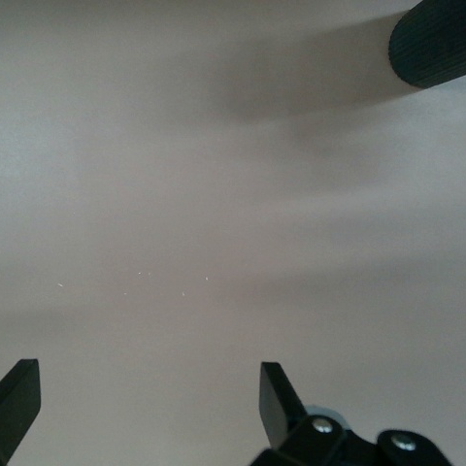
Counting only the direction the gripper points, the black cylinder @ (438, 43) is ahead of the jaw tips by 0.228m.
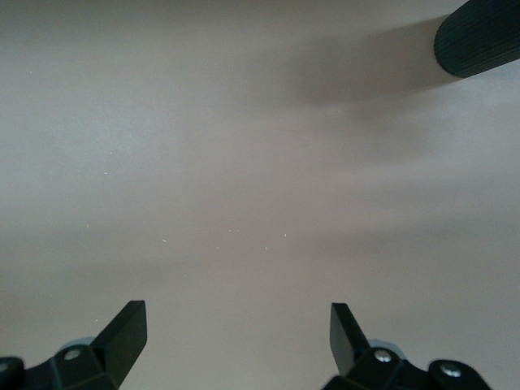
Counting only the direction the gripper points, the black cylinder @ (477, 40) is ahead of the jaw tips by 0.229m.
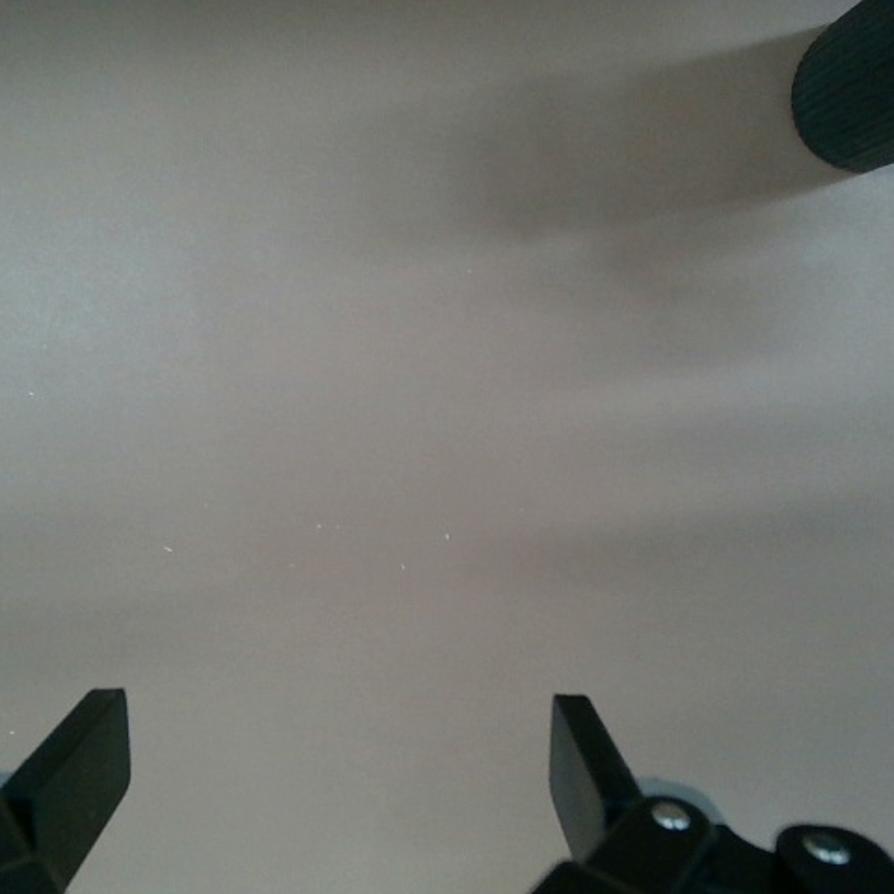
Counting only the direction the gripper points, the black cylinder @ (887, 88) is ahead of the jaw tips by 0.231m.
